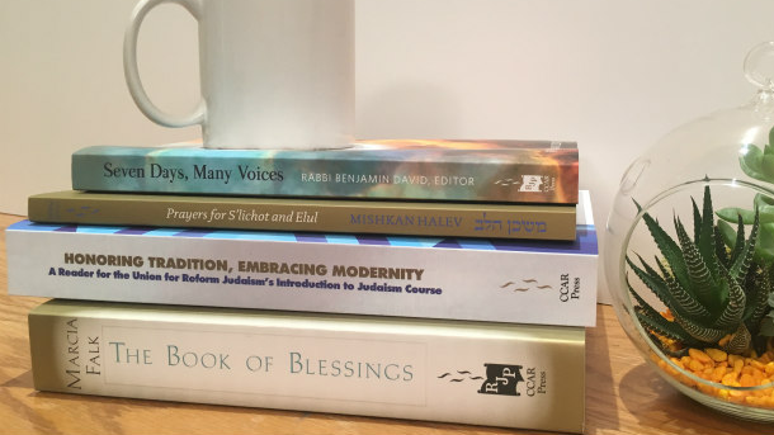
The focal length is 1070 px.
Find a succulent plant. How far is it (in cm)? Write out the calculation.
Position in the image: (703, 283)
Opposite edges: (646, 212), (740, 353)
Span in the image = sqrt((740 - 646)**2 + (353 - 212)**2) = 169 px
Real span ~ 7.7 cm
Distance = focal length * real span / span in the image = 1070 * 7.7 / 169 = 48.8 cm
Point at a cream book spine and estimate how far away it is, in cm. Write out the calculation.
Position in the image: (314, 364)
Opposite edges: (32, 345), (584, 383)
Span in the image = sqrt((584 - 32)**2 + (383 - 345)**2) = 553 px
Real span ~ 26.1 cm
Distance = focal length * real span / span in the image = 1070 * 26.1 / 553 = 50.5 cm
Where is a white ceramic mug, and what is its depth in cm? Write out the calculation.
Position in the image: (264, 53)
Opposite edges: (135, 8), (353, 84)
Span in the image = sqrt((353 - 135)**2 + (84 - 8)**2) = 231 px
Real span ~ 11.9 cm
Distance = focal length * real span / span in the image = 1070 * 11.9 / 231 = 55.1 cm
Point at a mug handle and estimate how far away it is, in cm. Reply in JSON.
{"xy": [131, 55], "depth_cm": 56.3}
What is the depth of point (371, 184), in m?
0.51
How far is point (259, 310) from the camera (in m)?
0.52
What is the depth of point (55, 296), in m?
0.53
